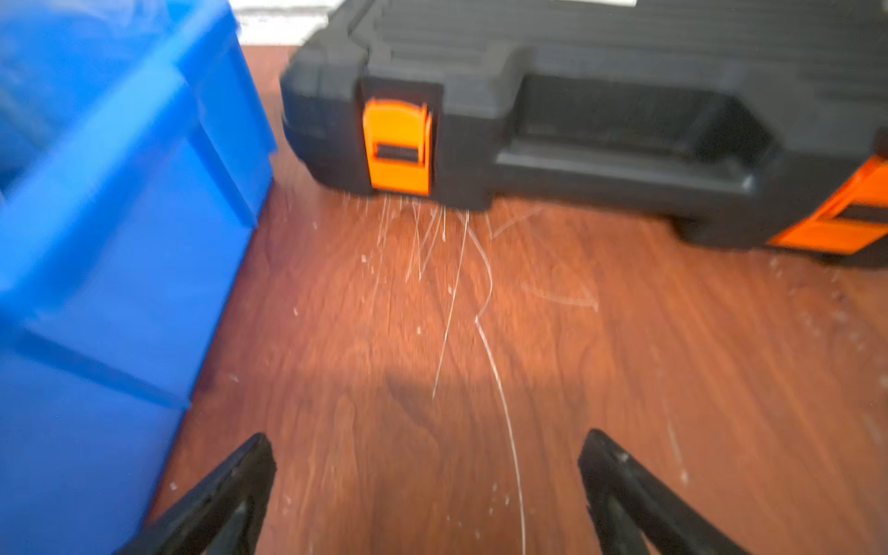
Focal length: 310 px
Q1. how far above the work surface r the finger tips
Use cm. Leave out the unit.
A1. 4.7

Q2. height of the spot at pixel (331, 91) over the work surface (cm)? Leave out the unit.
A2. 7.2

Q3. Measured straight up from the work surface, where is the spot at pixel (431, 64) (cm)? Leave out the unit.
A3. 7.9

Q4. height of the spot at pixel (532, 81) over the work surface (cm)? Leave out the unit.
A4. 6.7

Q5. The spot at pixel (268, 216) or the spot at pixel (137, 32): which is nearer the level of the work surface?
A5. spot at pixel (268, 216)

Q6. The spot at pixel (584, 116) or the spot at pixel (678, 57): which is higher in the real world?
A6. spot at pixel (678, 57)

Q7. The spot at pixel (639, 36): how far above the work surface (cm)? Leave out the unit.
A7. 7.7

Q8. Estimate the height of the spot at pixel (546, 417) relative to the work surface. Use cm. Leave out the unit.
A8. 0.0

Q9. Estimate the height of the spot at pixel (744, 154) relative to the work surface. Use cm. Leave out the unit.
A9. 5.8

